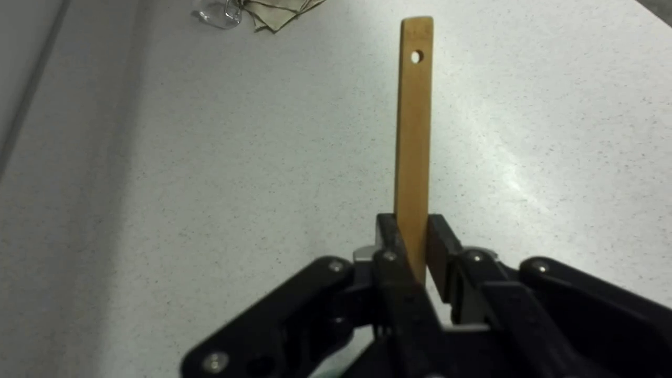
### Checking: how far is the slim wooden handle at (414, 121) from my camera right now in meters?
0.158m

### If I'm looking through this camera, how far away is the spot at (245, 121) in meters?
0.449m

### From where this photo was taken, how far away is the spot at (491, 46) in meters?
0.419m

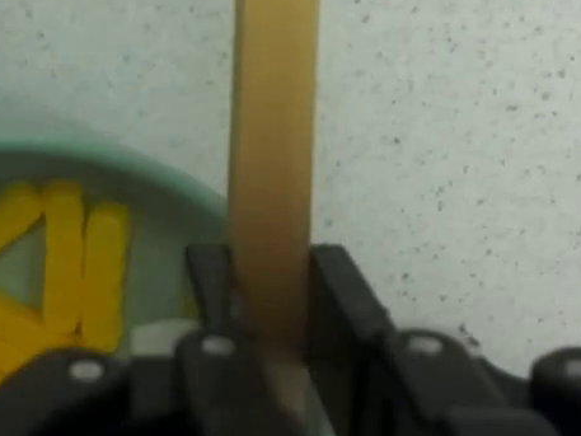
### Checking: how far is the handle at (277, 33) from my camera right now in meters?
0.159m

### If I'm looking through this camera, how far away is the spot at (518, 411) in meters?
0.113m

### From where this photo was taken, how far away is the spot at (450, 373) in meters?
0.128m

